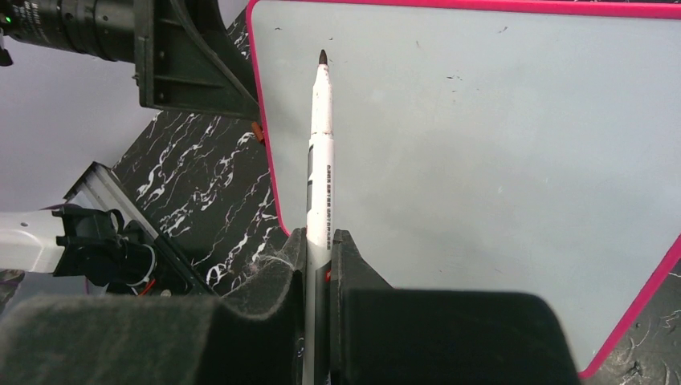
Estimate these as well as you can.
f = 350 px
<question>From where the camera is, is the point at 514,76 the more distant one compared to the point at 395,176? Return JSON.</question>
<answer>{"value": false}</answer>
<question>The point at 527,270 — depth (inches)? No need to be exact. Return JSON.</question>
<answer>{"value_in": 11}</answer>
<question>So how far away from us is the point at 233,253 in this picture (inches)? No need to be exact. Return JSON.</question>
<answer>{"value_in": 20}</answer>
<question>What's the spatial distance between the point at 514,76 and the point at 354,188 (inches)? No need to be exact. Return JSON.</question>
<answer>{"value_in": 6}</answer>
